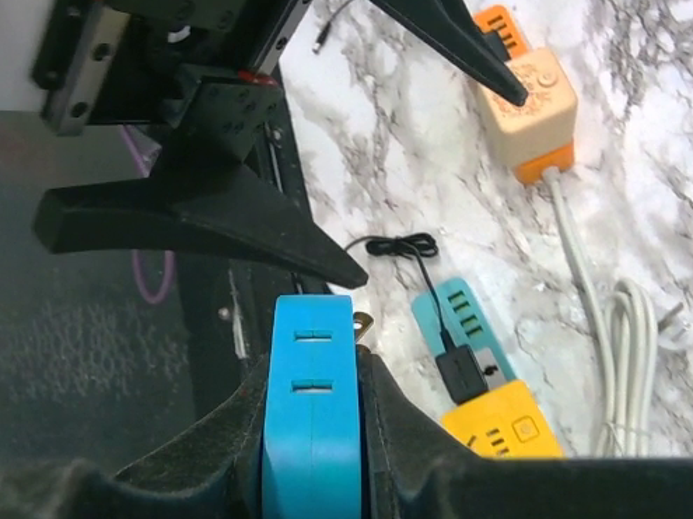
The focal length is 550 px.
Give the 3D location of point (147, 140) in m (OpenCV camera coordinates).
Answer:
(-0.230, -0.137, 0.644)

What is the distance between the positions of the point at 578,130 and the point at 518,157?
8.1 centimetres

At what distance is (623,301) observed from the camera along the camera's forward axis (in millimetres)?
373

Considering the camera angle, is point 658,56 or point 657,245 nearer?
point 657,245

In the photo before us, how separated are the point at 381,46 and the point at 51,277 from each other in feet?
1.487

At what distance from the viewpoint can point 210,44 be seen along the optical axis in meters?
0.196

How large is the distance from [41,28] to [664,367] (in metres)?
0.417

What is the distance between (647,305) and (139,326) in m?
0.469

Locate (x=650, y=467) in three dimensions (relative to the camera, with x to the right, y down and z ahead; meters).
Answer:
(0.019, 0.013, 0.032)

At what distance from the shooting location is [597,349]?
1.338 ft

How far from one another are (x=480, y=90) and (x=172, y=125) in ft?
0.907

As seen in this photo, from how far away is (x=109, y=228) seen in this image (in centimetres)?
18.2

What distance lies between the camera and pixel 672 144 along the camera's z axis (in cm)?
43.3

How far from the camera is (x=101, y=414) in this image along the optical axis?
55.4 centimetres

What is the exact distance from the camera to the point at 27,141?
729 millimetres

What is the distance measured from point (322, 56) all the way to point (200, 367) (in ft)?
1.129

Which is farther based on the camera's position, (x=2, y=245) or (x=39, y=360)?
(x=2, y=245)

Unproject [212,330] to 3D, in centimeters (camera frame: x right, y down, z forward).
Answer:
(-13.2, 7.0, 53.6)

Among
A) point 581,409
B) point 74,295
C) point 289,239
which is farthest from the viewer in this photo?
point 74,295

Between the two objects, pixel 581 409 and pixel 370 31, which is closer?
pixel 581 409

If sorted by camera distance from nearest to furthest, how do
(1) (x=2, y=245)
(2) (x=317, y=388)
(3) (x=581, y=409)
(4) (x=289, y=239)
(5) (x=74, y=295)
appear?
(2) (x=317, y=388), (4) (x=289, y=239), (3) (x=581, y=409), (5) (x=74, y=295), (1) (x=2, y=245)

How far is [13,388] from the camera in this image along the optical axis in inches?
24.01

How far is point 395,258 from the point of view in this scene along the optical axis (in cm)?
49.0
